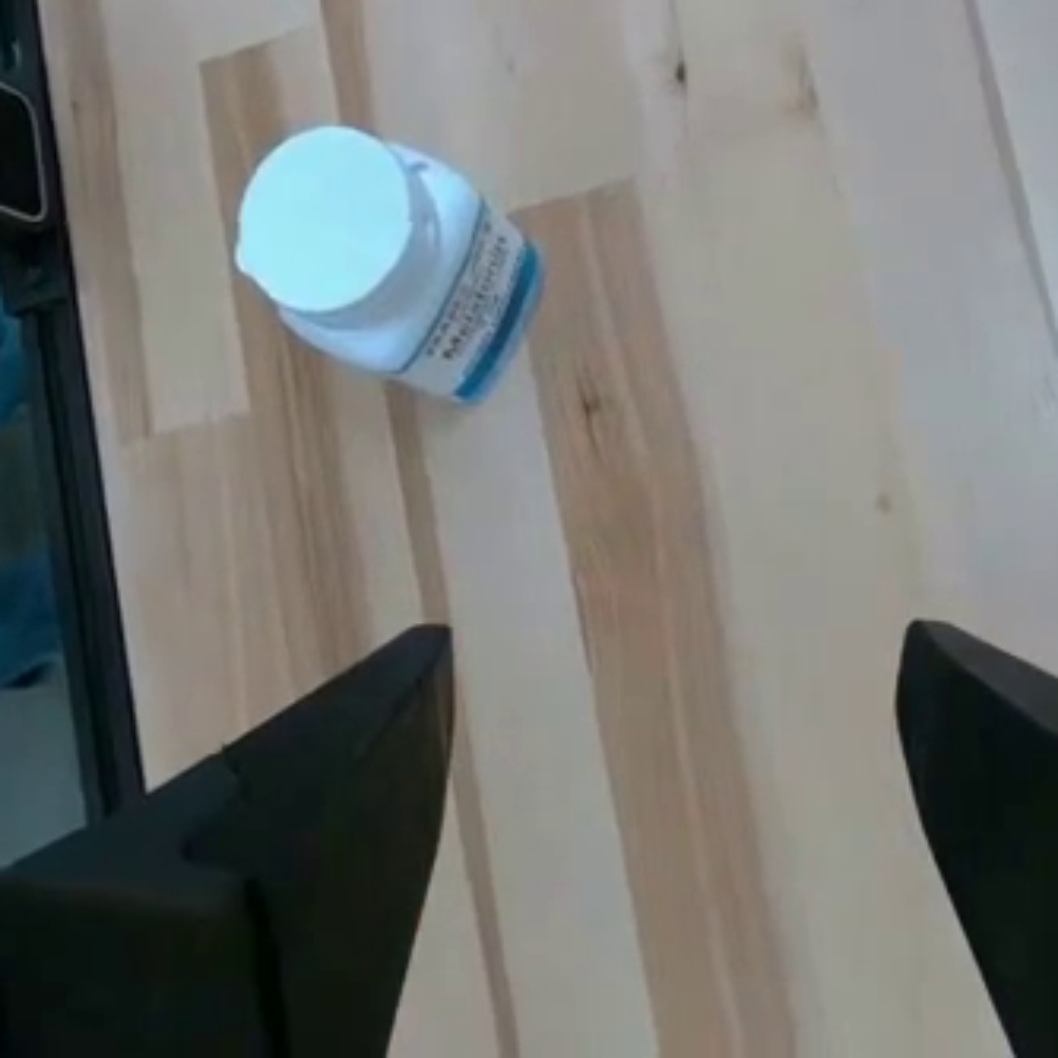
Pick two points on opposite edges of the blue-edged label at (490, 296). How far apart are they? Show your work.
True size ≈ 4.5 cm
Opposite edges: (440, 393), (522, 236)
Apparent size = √((522 − 440)² + (393 − 236)²) = 177 px
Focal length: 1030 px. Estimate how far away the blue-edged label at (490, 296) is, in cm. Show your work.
Depth = focal length × true size / apparent size = 1030 × 4.5 / 177 = 26.2 cm
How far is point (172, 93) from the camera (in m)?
0.319
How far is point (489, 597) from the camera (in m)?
0.285
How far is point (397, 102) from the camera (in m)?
0.300
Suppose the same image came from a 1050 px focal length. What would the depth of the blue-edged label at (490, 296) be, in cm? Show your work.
Depth = focal length × true size / apparent size = 1050 × 4.5 / 177 = 26.7 cm
